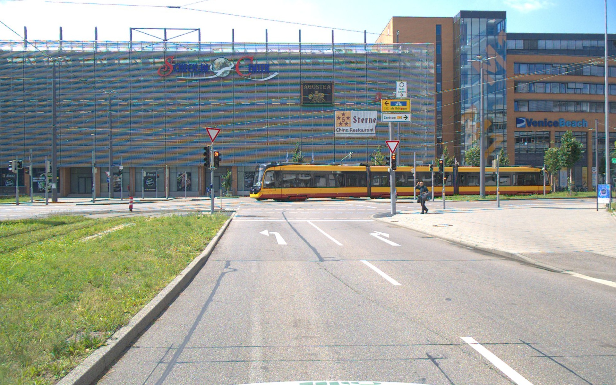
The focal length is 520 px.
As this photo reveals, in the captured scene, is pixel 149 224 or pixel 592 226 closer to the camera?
pixel 592 226

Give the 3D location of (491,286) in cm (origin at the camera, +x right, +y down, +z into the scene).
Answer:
(286, 148, 829)

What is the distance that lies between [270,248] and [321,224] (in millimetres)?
8647

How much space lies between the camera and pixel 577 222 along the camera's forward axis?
721 inches

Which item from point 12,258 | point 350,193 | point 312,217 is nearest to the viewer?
point 12,258

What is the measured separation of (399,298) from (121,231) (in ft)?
37.5

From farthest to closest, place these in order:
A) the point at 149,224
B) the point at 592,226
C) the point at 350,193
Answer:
the point at 350,193, the point at 149,224, the point at 592,226

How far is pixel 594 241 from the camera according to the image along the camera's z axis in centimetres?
1346

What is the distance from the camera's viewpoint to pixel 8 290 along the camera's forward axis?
7.05 meters

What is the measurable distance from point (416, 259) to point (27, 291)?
299 inches

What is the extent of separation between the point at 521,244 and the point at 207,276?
860 cm

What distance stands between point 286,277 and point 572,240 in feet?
28.9

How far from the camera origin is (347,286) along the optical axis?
324 inches

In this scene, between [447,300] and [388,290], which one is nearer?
[447,300]

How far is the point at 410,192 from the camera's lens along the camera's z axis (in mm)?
56147

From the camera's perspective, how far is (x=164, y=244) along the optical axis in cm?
1251

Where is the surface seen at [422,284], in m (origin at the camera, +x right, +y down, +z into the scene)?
(1.78, 1.47, 8.43)

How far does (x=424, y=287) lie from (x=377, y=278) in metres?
1.12

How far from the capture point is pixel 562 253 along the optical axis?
11963mm

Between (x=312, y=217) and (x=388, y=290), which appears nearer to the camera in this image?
(x=388, y=290)

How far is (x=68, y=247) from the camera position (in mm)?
12002

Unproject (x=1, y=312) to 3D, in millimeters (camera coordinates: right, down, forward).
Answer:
(-3543, 1340, 5895)

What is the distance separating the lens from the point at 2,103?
262 feet
